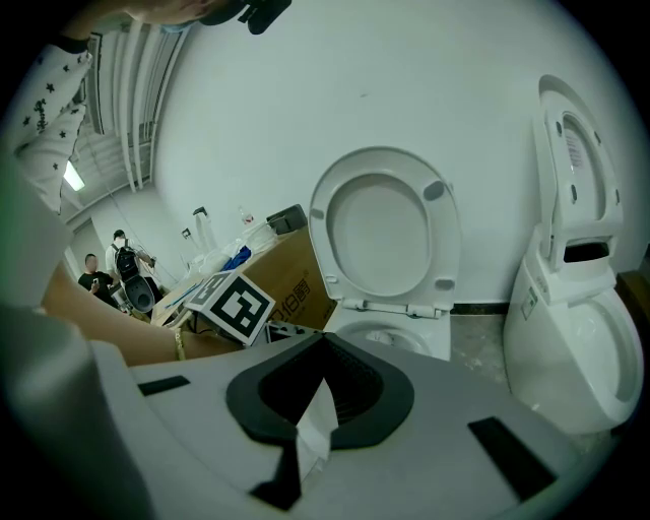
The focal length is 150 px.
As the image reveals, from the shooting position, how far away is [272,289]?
52.8 centimetres

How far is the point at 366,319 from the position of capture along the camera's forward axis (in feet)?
1.459

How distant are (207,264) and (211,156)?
925 mm

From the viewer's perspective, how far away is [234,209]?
102.1 cm

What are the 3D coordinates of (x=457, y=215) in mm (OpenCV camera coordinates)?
(245, -78, 223)

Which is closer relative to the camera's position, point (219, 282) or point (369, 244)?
point (219, 282)

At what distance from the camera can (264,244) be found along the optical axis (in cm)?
57.5

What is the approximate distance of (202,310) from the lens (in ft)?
0.395

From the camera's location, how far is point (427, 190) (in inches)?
9.24

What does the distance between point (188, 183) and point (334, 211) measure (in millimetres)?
1890

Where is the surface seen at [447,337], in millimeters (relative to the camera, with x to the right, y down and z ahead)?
(303, 195, 290)

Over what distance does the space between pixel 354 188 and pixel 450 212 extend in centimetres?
20.0

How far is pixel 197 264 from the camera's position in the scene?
156.0cm

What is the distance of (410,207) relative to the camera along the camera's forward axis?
0.279 m

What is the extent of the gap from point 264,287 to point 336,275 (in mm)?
251

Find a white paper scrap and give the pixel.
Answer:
(310, 432)

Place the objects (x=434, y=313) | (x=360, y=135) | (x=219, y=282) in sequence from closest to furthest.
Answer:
(x=219, y=282) < (x=434, y=313) < (x=360, y=135)

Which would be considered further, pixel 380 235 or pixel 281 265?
pixel 281 265
